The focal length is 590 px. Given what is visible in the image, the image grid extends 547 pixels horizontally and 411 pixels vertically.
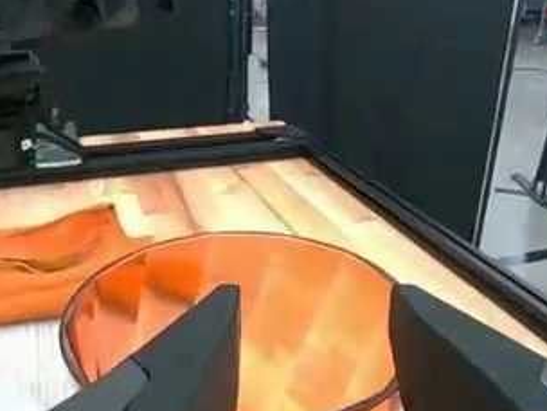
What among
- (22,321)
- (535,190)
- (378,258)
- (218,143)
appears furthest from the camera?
(535,190)

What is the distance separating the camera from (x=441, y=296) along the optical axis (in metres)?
0.461

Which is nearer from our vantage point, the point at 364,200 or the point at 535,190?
the point at 364,200

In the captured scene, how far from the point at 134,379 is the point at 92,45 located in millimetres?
1490

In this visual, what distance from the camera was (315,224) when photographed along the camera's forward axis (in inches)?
22.94

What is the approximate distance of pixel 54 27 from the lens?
39.4 centimetres

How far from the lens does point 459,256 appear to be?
1.629ft

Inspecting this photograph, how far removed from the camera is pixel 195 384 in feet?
0.218

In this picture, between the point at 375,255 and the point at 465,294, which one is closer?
the point at 465,294

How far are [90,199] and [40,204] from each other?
5.2cm

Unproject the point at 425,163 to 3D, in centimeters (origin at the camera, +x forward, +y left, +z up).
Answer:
(185.5, -47.8, 13.3)

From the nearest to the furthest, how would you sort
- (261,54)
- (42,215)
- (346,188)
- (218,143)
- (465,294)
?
1. (465,294)
2. (42,215)
3. (346,188)
4. (218,143)
5. (261,54)

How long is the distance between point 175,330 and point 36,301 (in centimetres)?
36.8

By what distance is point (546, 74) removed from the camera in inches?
155.32

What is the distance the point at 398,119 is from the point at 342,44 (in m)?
0.296

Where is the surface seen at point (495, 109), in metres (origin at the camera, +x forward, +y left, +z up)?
(1.857, -0.700, 0.304)

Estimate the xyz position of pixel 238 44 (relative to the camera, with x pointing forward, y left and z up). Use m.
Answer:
(1.571, 0.096, 0.434)

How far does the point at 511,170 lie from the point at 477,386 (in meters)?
3.234

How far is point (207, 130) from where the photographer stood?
0.874 m

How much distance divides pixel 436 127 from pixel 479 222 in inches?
16.61

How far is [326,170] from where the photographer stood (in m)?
0.730

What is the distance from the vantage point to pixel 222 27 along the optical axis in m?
1.551
